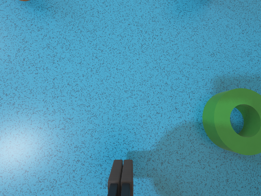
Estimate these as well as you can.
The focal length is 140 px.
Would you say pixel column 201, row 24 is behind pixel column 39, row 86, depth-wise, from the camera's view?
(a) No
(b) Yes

(b)

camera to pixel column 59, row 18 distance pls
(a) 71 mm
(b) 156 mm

(b)

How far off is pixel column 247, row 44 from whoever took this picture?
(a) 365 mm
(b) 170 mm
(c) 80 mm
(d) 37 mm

(b)

